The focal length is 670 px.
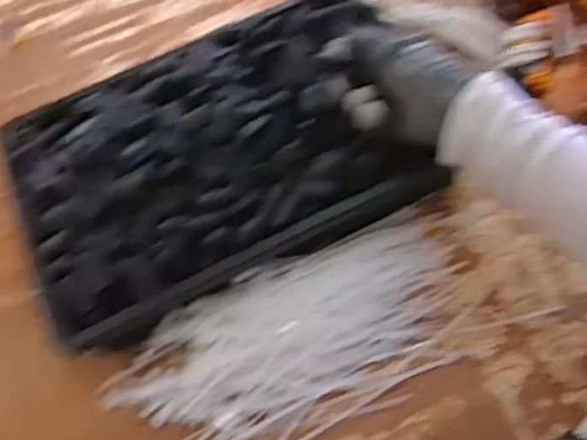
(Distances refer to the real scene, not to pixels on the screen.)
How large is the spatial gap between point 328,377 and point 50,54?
19.35 inches

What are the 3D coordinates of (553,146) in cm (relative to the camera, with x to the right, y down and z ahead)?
(16.3, -4.7, 40.4)

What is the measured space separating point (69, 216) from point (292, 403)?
23.4cm

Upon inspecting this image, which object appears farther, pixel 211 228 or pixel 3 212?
pixel 3 212

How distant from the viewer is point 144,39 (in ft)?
2.545

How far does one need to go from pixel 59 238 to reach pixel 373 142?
263 millimetres

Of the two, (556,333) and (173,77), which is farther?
(173,77)

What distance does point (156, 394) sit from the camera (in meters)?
0.554

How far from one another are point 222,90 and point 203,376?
9.56 inches

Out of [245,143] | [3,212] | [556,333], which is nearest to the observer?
[556,333]

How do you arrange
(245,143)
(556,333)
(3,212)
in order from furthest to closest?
(3,212) → (245,143) → (556,333)

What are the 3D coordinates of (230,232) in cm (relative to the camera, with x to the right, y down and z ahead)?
(-4.6, 1.0, 53.4)

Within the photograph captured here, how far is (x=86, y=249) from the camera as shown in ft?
1.867

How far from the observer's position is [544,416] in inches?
19.19

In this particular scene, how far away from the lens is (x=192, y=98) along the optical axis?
60.6 centimetres

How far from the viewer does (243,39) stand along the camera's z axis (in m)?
0.640

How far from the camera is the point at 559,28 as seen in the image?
0.577 metres

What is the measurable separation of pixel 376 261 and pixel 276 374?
0.124 meters

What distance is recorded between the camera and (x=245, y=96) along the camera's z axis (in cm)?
59.8

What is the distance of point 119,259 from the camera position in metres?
0.538

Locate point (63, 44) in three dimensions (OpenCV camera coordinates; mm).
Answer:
(-247, -192, 789)

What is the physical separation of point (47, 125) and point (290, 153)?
0.728 feet

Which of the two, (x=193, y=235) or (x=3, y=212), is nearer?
(x=193, y=235)
